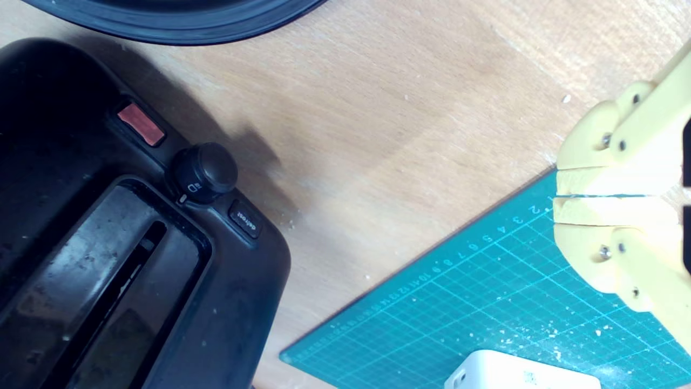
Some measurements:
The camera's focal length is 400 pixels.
Question: Depth of the point at (499,194) from the viewer in centimetres?
Answer: about 29.0cm

Question: need distance the point at (288,355) to the point at (303,276)
Measure in centimetres.
Answer: about 17.4cm

Question: Is the point at (479,307) or the point at (277,109) the nearer one?
Answer: the point at (277,109)

Question: distance camera the point at (303,276)
Measure in centimetres.
Answer: about 41.1cm

Question: If I drew a straight line from the point at (372,79) to the point at (499,194), how long would it be in centimetres?
Answer: about 12.4cm

Question: Is the point at (288,355) less than 40cm out from the lens? Answer yes or no.
Answer: no

Question: Find the distance between the point at (153,147) and the camera. Measure in centimetres.
Answer: about 24.6cm

Question: Let me know the depth of the point at (372,79). Measure in centimetres.
Answer: about 25.2cm

